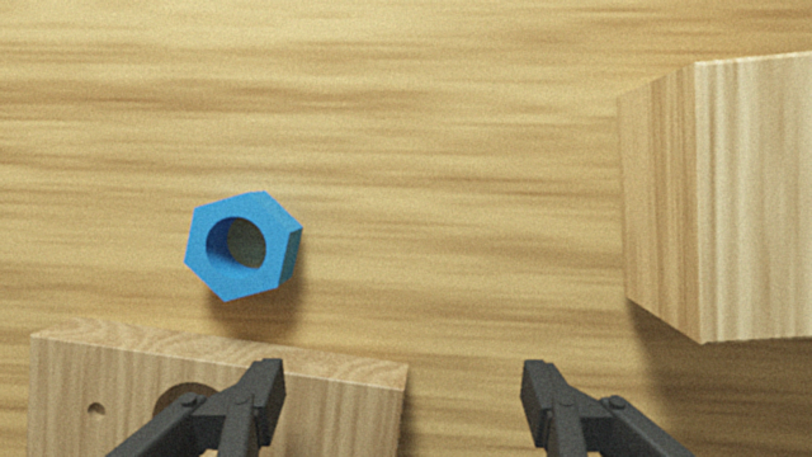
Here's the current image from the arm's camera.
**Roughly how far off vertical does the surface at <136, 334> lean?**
about 0 degrees

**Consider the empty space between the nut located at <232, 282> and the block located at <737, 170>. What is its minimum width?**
about 13.1 centimeters

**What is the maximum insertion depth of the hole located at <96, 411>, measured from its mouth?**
about 0.4 centimeters

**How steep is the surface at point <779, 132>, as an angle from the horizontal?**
about 0 degrees

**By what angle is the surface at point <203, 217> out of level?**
about 0 degrees

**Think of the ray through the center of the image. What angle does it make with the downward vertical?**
about 7 degrees

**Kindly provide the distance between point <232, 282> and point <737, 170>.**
about 17.4 centimeters

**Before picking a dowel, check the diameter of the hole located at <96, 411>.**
about 0.8 centimeters

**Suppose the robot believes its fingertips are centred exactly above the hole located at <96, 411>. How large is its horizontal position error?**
about 12.7 centimeters

